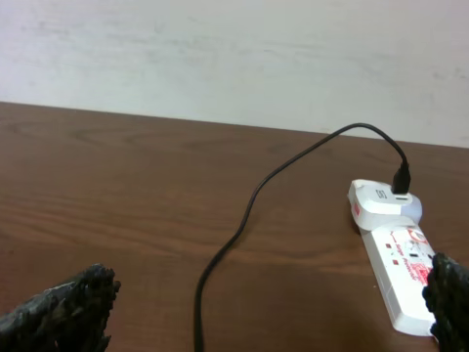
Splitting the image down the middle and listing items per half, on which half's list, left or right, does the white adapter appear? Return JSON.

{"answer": "right"}

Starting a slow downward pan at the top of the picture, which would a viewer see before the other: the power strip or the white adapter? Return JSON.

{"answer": "the white adapter"}

